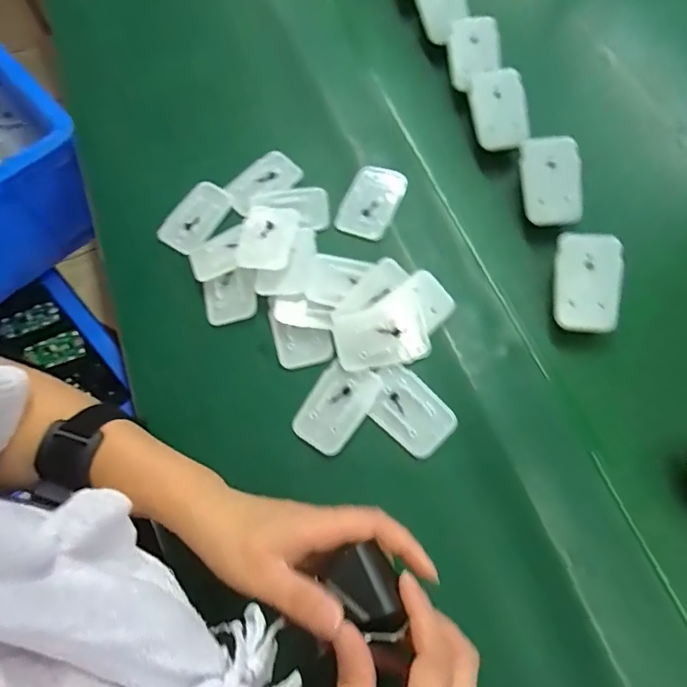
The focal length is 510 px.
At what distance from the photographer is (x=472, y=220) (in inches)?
18.50

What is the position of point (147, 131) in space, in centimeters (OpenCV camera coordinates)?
(-54.9, -59.3, 142.1)

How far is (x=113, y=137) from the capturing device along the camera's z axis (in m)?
1.40

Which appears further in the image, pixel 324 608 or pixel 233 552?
pixel 233 552

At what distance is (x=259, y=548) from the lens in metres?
0.28

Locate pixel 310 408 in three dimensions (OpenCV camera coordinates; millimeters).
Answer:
(-25, 49, 384)

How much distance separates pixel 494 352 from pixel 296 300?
0.16 m

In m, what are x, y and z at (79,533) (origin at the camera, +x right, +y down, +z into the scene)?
(-0.113, 0.081, 0.217)

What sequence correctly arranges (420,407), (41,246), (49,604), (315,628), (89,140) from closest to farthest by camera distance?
(49,604)
(315,628)
(420,407)
(41,246)
(89,140)

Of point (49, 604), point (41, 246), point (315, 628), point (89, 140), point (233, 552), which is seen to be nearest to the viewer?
point (49, 604)

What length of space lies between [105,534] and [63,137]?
43.1 cm

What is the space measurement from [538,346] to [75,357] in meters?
0.49

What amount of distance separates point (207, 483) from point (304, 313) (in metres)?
0.15

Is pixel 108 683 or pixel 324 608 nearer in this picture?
pixel 108 683

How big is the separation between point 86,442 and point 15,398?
0.161 ft

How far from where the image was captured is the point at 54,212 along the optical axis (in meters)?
0.54

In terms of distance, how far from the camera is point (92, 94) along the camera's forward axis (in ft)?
4.24

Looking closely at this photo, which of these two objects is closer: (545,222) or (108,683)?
(108,683)

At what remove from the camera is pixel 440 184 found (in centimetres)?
49.2

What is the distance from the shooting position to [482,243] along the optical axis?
458 millimetres

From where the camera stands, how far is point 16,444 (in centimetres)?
31.6

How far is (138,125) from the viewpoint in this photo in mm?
1397

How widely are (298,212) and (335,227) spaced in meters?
0.04
